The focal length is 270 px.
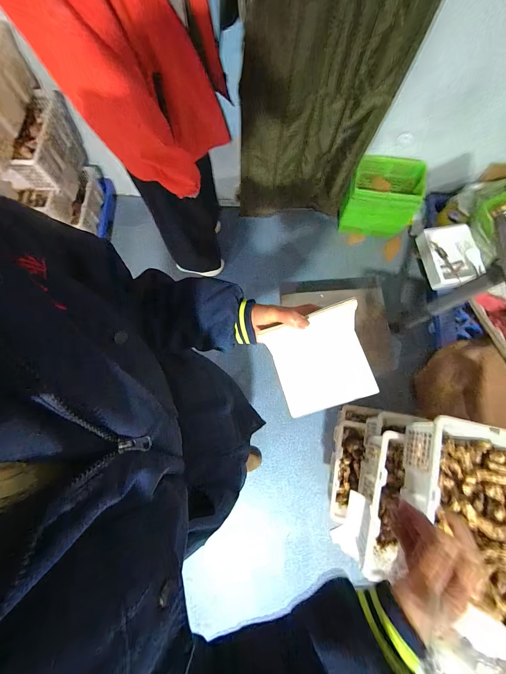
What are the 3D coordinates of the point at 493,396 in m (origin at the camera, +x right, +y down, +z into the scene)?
(0.979, 0.242, 1.080)

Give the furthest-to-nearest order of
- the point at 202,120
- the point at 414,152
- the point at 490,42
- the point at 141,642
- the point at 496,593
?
the point at 414,152
the point at 490,42
the point at 202,120
the point at 496,593
the point at 141,642

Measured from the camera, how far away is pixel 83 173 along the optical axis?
4.470ft

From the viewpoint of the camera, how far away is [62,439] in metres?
0.163

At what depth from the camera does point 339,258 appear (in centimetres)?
158.8

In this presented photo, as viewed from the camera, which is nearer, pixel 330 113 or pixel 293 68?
pixel 293 68

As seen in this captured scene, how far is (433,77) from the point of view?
98.4 cm

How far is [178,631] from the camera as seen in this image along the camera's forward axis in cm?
19.6

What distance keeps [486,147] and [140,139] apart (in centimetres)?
148.4

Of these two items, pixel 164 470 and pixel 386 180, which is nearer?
pixel 164 470

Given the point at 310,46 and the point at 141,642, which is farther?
the point at 310,46

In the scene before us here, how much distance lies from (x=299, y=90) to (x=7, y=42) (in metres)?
0.999

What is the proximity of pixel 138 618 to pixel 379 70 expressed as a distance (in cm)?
144.0

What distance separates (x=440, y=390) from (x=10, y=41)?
2.085 m

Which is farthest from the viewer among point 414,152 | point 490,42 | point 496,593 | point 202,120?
point 414,152

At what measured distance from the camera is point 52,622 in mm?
139

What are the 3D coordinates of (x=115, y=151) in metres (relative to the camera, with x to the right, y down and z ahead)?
(-0.375, -0.508, 0.727)

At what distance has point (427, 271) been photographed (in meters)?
1.377

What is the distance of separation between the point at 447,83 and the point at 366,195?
0.429 metres

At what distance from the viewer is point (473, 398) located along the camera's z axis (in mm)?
1123

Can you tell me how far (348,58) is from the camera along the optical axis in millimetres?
903

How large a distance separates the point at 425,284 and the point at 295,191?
0.844 metres

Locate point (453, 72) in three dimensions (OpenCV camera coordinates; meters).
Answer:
(0.727, -0.957, 0.961)
